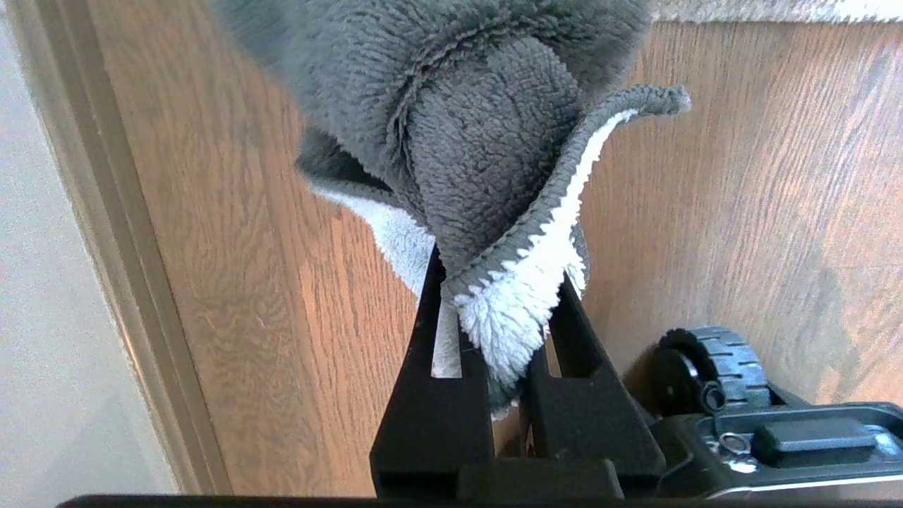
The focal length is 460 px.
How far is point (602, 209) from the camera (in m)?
0.505
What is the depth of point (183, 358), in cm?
50.8
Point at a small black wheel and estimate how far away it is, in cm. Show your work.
Pixel: (703, 355)
Opposite edges: (652, 374), (761, 364)
Size in pixels = sqrt((761 - 652)^2 + (374 - 364)^2) = 109 px
Real size: about 12.3 cm
Depth = focal length * real size / size in pixels = 460 * 12.3 / 109 = 51.9 cm
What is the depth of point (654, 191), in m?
0.502
